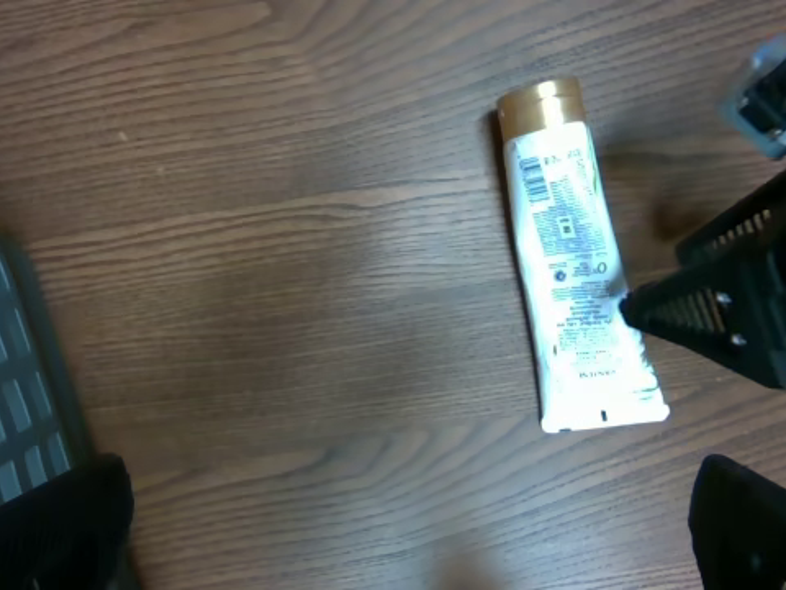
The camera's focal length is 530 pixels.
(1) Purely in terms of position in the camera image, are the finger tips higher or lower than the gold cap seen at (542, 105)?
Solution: Lower
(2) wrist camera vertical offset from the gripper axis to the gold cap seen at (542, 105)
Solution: Up 4 cm
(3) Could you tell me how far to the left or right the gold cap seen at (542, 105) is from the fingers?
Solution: Right 8 cm
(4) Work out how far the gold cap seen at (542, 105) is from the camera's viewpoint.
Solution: About 29 cm
